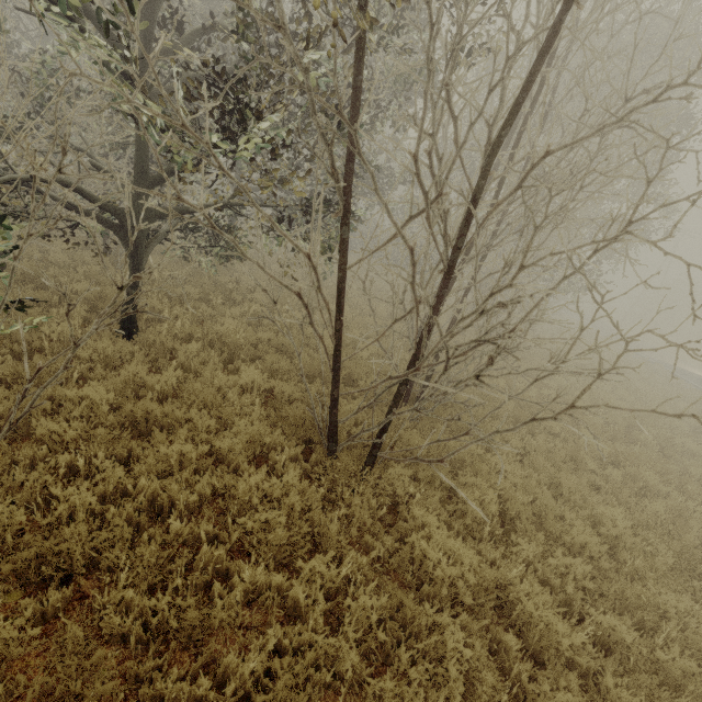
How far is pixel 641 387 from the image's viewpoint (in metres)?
15.9

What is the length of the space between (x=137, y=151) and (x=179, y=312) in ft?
11.0

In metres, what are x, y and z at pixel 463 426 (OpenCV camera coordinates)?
(2.43, 1.62, 7.57)

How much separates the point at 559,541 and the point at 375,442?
3118mm

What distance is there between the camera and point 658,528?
20.1 ft

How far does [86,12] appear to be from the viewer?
16.5 feet

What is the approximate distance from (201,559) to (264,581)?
2.32 feet

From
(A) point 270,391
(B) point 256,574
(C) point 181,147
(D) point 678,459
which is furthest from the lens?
(D) point 678,459

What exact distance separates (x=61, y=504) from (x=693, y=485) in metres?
11.7

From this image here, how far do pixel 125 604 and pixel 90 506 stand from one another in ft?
3.61

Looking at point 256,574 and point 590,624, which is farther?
point 590,624

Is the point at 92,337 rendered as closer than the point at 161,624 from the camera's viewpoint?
No

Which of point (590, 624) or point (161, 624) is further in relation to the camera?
point (590, 624)

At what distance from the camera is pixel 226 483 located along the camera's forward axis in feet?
15.1

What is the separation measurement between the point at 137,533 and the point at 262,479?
1.48 metres

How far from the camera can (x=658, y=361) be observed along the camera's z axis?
2506 centimetres

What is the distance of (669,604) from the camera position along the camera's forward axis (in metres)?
4.74

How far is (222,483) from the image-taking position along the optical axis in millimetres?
4309

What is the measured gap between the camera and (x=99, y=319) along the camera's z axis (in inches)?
116

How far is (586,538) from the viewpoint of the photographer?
5160 mm

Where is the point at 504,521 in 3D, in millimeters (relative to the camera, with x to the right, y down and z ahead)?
(2592, 2889, 5945)

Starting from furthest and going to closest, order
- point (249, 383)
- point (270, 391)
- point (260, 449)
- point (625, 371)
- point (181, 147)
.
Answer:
1. point (625, 371)
2. point (270, 391)
3. point (249, 383)
4. point (260, 449)
5. point (181, 147)

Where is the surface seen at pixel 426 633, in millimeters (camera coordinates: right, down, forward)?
(769, 2892, 3594)
